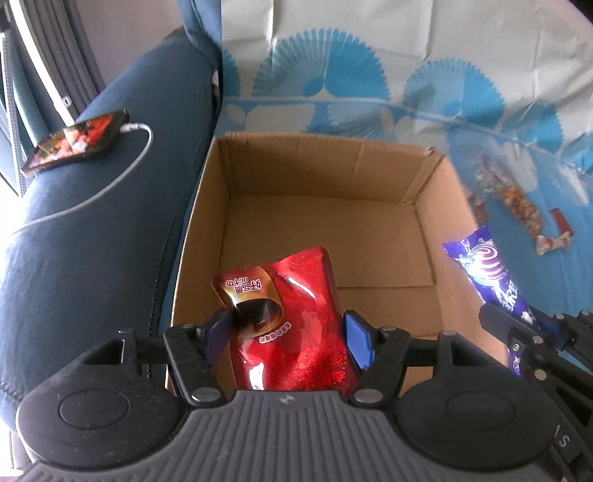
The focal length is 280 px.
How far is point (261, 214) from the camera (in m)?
0.358
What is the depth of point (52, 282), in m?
0.176
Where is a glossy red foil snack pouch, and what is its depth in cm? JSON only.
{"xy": [287, 342], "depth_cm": 14.1}
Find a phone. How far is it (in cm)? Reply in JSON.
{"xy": [75, 142], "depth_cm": 23.5}
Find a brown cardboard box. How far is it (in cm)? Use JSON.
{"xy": [381, 206], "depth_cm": 37.4}
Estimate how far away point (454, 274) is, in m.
0.279
